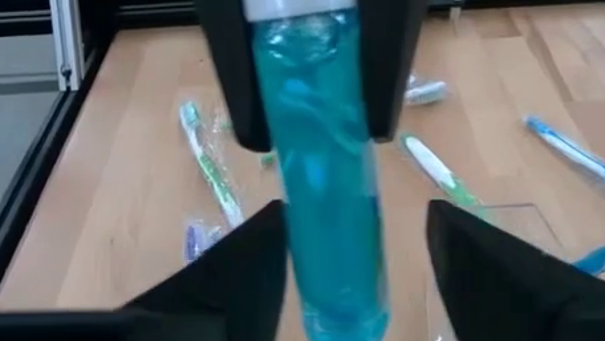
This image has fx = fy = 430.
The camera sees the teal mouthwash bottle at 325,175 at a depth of 7.9 centimeters.
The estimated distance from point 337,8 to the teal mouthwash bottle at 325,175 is 3.0 centimeters.
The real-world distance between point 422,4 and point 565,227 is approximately 30.3 centimeters.
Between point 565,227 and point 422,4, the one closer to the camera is point 422,4.
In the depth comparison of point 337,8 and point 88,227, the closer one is point 337,8.
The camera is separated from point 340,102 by 7.6 centimeters.
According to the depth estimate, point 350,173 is 8.0 centimeters from the camera.
